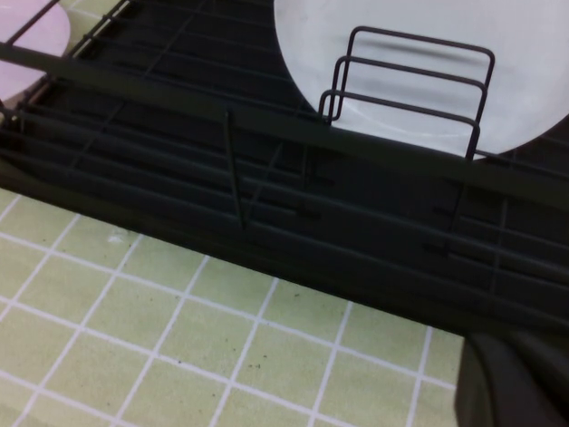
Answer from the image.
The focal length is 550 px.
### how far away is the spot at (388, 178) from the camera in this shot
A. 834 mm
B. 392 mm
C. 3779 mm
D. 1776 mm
B.

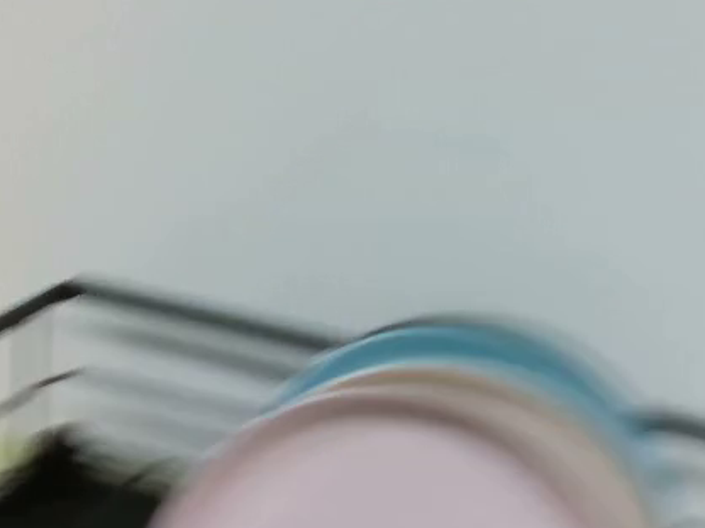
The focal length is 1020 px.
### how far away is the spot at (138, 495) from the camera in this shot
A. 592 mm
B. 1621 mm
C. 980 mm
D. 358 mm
A.

